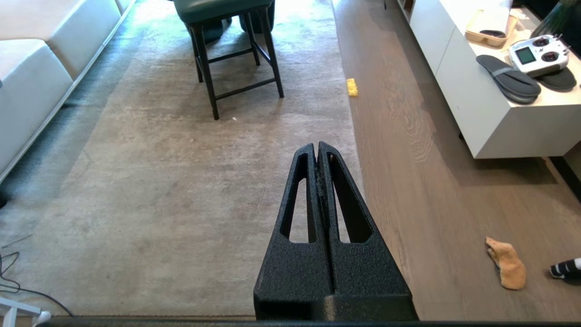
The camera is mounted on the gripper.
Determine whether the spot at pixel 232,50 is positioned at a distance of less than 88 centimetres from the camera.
No
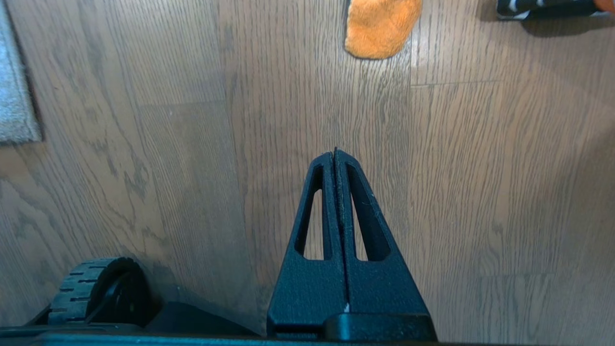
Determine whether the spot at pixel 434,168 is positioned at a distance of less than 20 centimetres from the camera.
No
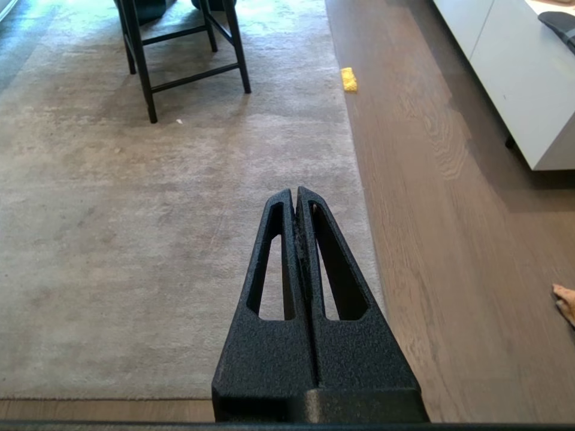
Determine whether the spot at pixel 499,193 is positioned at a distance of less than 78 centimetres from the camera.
No
